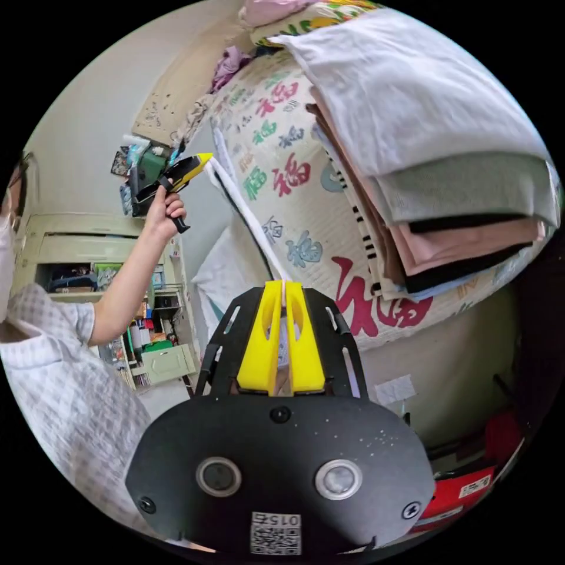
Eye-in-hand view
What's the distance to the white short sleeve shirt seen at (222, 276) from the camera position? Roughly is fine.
58cm
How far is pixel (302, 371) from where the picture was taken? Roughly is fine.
6cm
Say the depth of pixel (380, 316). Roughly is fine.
31cm
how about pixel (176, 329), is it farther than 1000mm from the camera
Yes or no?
Yes
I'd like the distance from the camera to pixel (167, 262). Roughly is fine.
242cm
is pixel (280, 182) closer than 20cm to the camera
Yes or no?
No
